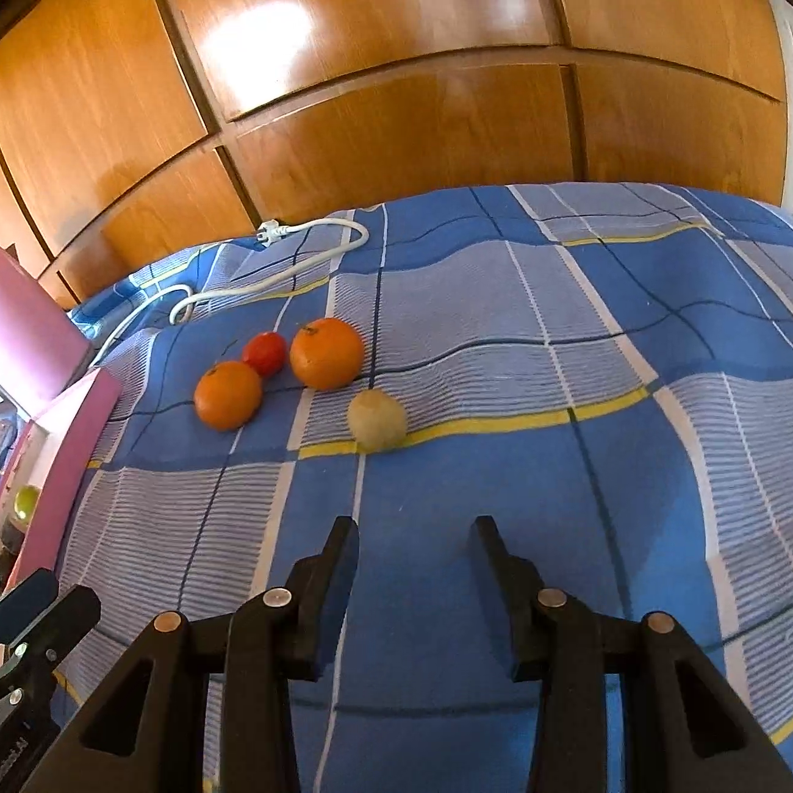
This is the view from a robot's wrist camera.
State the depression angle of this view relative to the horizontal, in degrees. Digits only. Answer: 43
